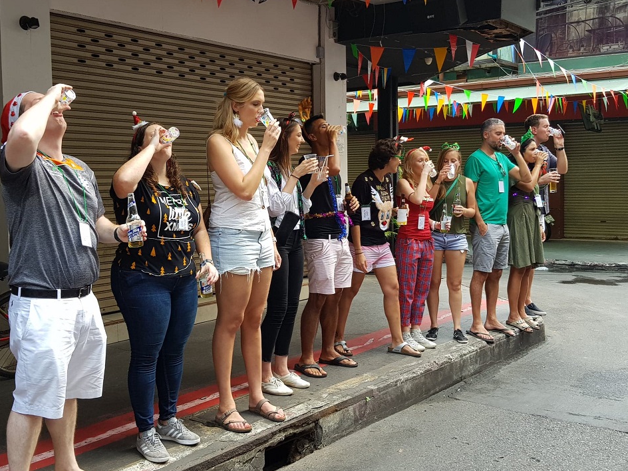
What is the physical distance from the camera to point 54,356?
2959 mm

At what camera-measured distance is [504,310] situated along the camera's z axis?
8.14 m

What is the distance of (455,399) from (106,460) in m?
2.88

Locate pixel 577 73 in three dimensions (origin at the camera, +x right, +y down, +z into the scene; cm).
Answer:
(630, -388, 1609)

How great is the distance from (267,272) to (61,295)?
1471mm

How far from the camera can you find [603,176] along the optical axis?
701 inches

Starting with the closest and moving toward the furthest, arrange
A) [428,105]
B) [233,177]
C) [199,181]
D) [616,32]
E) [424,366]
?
[233,177], [424,366], [199,181], [428,105], [616,32]

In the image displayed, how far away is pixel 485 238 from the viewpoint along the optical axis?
21.4 feet

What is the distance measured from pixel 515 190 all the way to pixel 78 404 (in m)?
4.66

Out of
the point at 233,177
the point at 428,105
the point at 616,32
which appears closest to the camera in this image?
the point at 233,177

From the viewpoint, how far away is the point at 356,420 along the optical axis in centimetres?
477

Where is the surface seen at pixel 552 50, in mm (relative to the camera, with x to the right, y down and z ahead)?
(7158, -5539, 20188)

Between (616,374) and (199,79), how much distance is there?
17.3 feet

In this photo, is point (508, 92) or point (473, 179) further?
point (508, 92)

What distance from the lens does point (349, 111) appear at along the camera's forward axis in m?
17.7

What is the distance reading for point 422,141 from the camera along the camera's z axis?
1968cm

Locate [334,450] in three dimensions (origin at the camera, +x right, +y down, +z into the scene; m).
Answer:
(0.13, 1.41, 4.42)

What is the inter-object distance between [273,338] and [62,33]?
3.53 metres

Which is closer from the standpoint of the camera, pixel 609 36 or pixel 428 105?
pixel 428 105

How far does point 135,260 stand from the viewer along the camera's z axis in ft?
11.8

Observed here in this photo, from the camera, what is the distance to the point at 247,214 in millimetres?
4134

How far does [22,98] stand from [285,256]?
6.91ft
